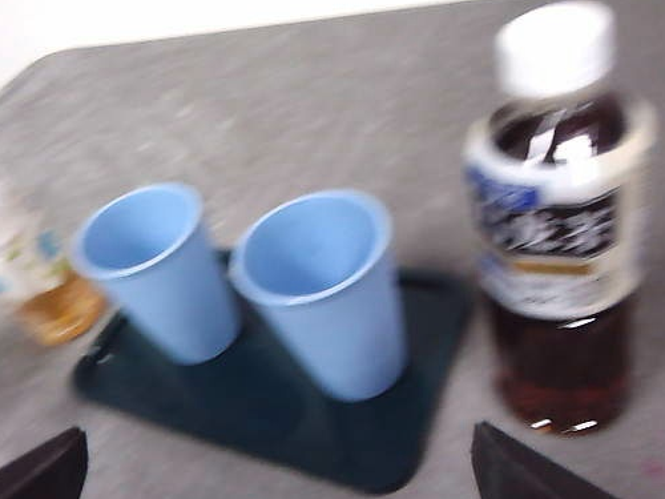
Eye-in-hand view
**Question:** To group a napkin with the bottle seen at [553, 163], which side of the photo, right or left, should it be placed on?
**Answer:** right

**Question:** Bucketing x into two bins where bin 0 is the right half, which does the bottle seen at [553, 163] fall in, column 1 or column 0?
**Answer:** column 0

